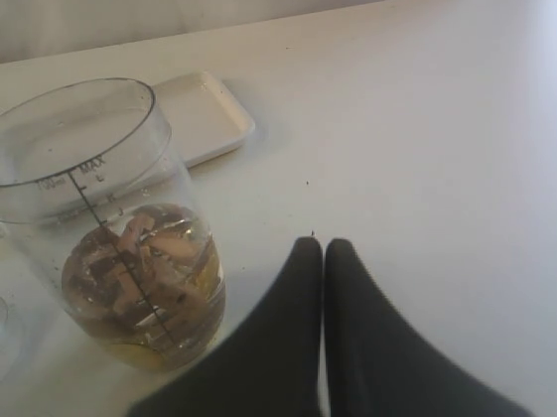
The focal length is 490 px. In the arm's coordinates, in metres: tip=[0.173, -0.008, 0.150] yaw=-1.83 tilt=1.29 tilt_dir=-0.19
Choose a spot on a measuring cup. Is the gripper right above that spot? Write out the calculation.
Measuring cup: at (104, 218)
Where the gripper would land: below the picture
Gap right in the picture ≈ -0.099 m
Gap up in the picture ≈ 0.075 m
Picture right, in the arm's axes = (cos(yaw), sin(yaw)) = (cos(-1.83), sin(-1.83)) = (-0.256, -0.967)
Picture up, in the arm's axes = (-sin(yaw), cos(yaw)) = (0.967, -0.256)
Move = gap right × picture right + gap up × picture up = -0.099 × (-0.256, -0.967) + 0.075 × (0.967, -0.256) = (0.098, 0.077) m
Target = tip + move = (0.173, -0.008) + (0.098, 0.077) = (0.271, 0.069) m
Length of the move = √(0.098² + 0.077²) = 0.125 m
Lined up (within 0.02 m)? 0.125 ≥ 0.02, so no
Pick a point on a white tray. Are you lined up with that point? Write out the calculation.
White tray: at (210, 123)
Where the gripper would land: below the picture
Gap right in the picture ≈ -0.144 m
Gap up in the picture ≈ 0.353 m
Picture right, in the arm's axes = (cos(yaw), sin(yaw)) = (cos(-1.83), sin(-1.83)) = (-0.256, -0.967)
Picture up, in the arm's axes = (-sin(yaw), cos(yaw)) = (0.967, -0.256)
Move = gap right × picture right + gap up × picture up = -0.144 × (-0.256, -0.967) + 0.353 × (0.967, -0.256) = (0.378, 0.049) m
Target = tip + move = (0.173, -0.008) + (0.378, 0.049) = (0.551, 0.041) m
Length of the move = √(0.378² + 0.049²) = 0.381 m
Lined up (within 0.02 m)? 0.381 ≥ 0.02, so no
